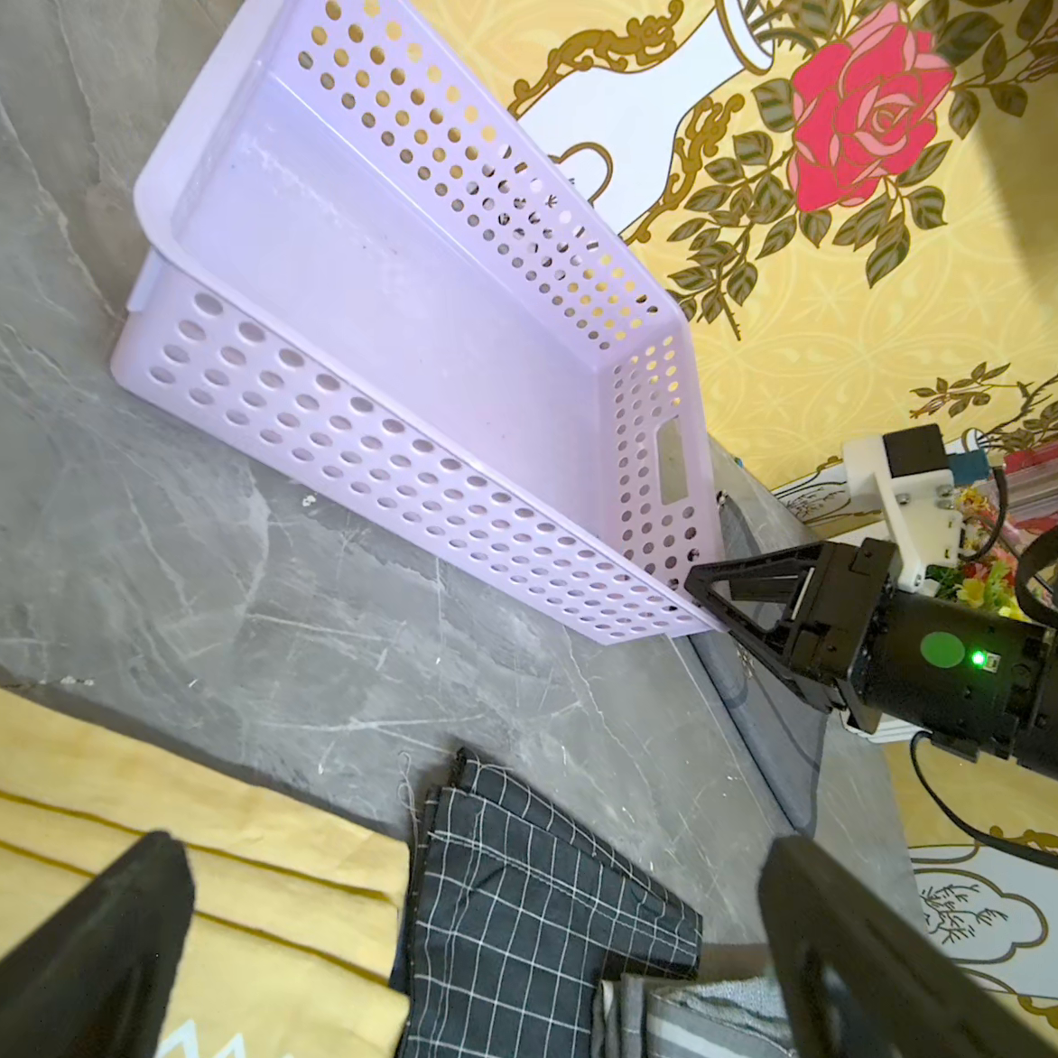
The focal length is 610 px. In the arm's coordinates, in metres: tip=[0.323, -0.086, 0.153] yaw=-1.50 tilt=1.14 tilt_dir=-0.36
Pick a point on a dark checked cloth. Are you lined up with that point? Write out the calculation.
Dark checked cloth: at (536, 915)
Going straight down, the gripper lands at: (152, 874)
Offset right in the picture ~ 0.169 m
Offset up in the picture ~ -0.016 m
Picture right, in the arm's axes = (cos(yaw), sin(yaw)) = (cos(-1.50), sin(-1.50)) = (0.071, -0.997)
Picture up, in the arm's axes = (-sin(yaw), cos(yaw)) = (0.997, 0.071)
Move = offset right * picture right + offset up * picture up = 0.169 * (0.071, -0.997) + (-0.016) * (0.997, 0.071) = (-0.004, -0.170) m
Goal = tip + move = (0.323, -0.086) + (-0.004, -0.170) = (0.319, -0.256) m
Length of the move = sqrt((-0.004)**2 + (-0.170)**2) = 0.170 m
Lined up (within 0.02 m)? 0.170 >= 0.02, so no
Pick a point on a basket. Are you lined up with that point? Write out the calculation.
Basket: at (398, 318)
Going straight down, the gripper lands at: (152, 874)
Offset right in the picture ~ 0.076 m
Offset up in the picture ~ 0.276 m
Picture right, in the arm's axes = (cos(yaw), sin(yaw)) = (cos(-1.50), sin(-1.50)) = (0.071, -0.997)
Picture up, in the arm's axes = (-sin(yaw), cos(yaw)) = (0.997, 0.071)
Move = offset right * picture right + offset up * picture up = 0.076 * (0.071, -0.997) + 0.276 * (0.997, 0.071) = (0.281, -0.056) m
Goal = tip + move = (0.323, -0.086) + (0.281, -0.056) = (0.604, -0.142) m
Length of the move = sqrt(0.281**2 + (-0.056)**2) = 0.287 m
Lined up (within 0.02 m)? 0.287 >= 0.02, so no
